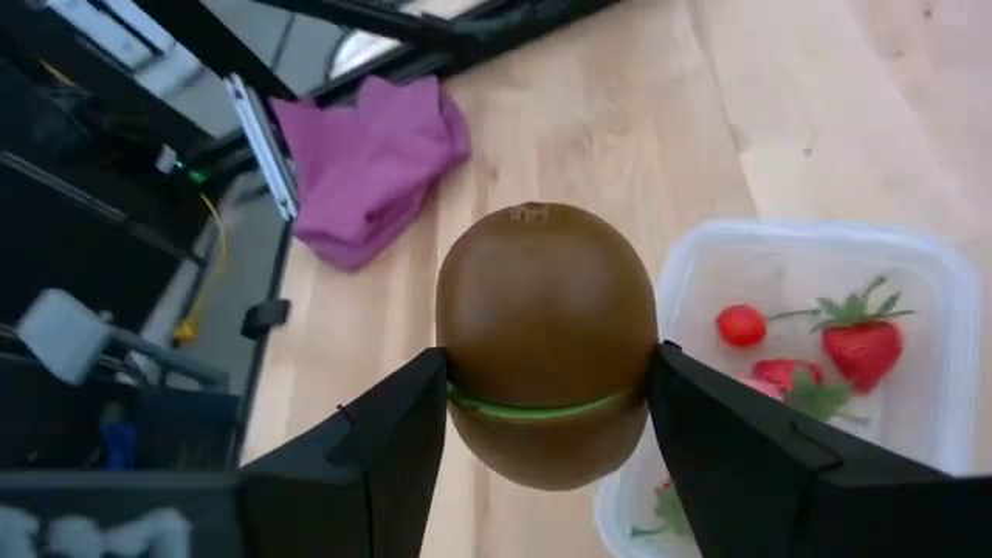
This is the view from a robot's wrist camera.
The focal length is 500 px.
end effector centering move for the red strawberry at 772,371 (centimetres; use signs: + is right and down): +11.9, +6.6
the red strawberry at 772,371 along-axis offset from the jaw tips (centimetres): 11.0
